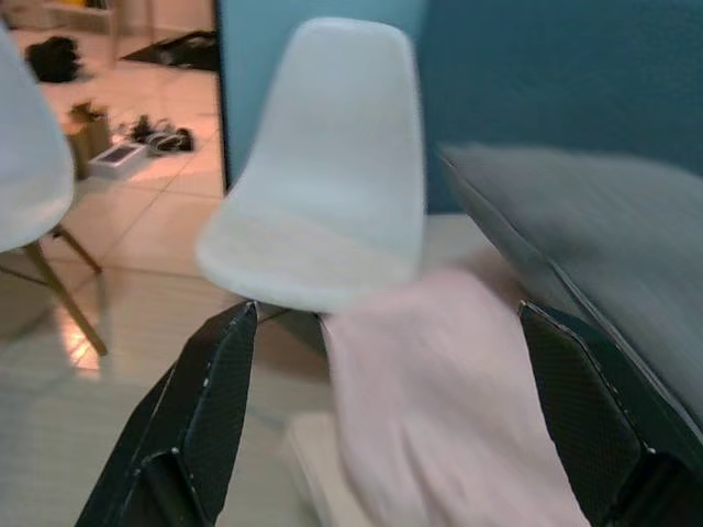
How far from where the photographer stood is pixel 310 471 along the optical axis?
456mm

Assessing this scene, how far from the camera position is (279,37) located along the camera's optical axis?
3.046 feet

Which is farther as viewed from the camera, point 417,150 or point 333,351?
point 417,150

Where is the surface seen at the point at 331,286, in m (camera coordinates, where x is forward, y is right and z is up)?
(0.787, -0.036, -0.049)

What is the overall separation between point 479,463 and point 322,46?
32.43 inches

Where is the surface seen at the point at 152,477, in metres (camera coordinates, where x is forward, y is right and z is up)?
(0.067, -0.030, -0.033)

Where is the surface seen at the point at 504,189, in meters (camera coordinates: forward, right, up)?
(0.314, 0.108, 0.048)

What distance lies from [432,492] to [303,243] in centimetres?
59.7

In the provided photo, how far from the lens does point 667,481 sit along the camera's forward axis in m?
0.068

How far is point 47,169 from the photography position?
0.965 metres

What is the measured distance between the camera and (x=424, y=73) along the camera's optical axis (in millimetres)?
880

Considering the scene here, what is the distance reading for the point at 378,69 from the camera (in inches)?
34.83

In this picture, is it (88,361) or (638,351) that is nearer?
(638,351)

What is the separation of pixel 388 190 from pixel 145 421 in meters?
0.879

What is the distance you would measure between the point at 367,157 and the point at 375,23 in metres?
0.267

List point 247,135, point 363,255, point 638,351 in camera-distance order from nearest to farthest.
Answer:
point 638,351
point 363,255
point 247,135

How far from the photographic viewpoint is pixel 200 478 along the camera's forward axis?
2.95 inches

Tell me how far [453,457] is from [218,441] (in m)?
0.278

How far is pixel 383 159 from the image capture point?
3.029 ft

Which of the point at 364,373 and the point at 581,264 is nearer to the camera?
the point at 581,264

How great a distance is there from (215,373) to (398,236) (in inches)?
31.48

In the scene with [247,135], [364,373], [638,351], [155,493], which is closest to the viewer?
[155,493]

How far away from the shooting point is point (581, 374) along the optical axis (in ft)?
0.278
